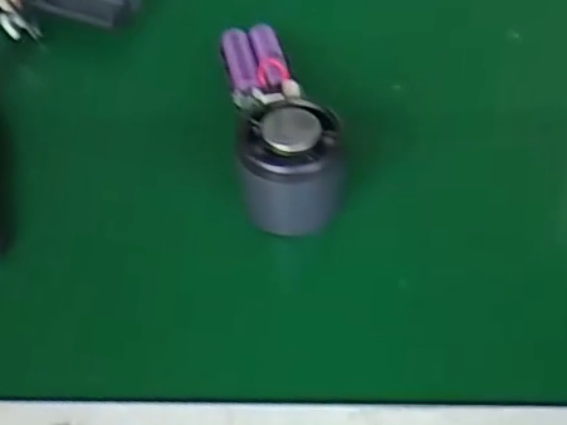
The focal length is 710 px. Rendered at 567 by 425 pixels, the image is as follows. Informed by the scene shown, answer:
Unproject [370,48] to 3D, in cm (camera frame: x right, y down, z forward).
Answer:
(8.9, -16.9, 73.3)

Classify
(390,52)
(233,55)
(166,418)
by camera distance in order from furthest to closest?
1. (390,52)
2. (233,55)
3. (166,418)

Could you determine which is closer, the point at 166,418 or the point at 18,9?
the point at 166,418

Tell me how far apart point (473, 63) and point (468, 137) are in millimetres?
73

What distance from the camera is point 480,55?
69.5cm

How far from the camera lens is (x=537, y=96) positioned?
0.683m

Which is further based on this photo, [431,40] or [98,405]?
[431,40]

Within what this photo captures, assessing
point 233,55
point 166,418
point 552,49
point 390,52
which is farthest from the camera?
point 390,52

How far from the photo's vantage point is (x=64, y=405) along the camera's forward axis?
0.322 m

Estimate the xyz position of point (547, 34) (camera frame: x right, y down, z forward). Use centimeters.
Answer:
(24.3, -16.4, 66.1)

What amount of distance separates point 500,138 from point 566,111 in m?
0.064

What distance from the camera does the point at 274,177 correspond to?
36.2 cm

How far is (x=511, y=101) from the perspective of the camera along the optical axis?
0.693m

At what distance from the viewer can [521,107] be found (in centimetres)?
69.2

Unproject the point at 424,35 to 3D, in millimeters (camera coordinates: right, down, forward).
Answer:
(141, -177, 714)

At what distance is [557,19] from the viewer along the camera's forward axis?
65.3cm

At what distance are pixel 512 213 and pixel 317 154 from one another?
42.2 centimetres

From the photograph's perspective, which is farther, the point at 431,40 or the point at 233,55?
the point at 431,40

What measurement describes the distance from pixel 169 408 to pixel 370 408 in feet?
0.300

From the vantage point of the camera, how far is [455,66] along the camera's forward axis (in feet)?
2.323

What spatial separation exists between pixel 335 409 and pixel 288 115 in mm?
147

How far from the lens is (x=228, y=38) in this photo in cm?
46.6
